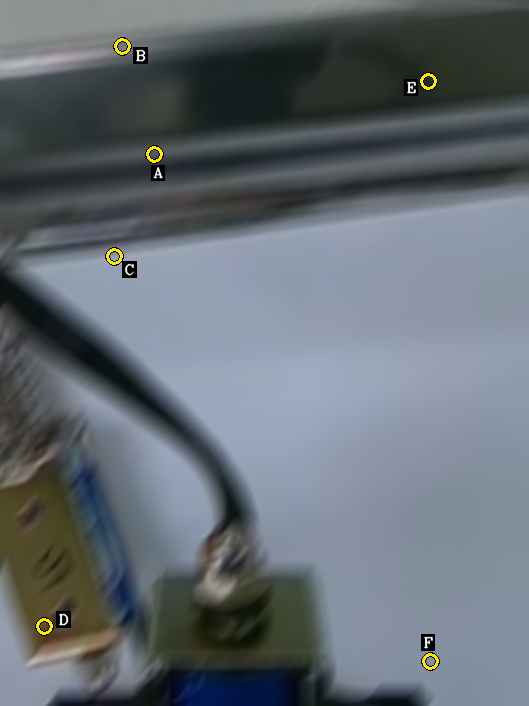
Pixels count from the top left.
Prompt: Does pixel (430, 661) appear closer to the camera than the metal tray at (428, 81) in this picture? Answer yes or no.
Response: no

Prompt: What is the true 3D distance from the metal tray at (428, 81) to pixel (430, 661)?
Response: ~0.099 meters

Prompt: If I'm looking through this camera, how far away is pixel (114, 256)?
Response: ~0.149 meters

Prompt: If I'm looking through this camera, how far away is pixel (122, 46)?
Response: ~0.112 meters

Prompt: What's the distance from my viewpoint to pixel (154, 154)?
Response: ~0.121 meters

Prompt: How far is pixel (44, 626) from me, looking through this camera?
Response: ~0.150 meters

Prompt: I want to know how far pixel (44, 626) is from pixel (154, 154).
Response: ~0.069 meters

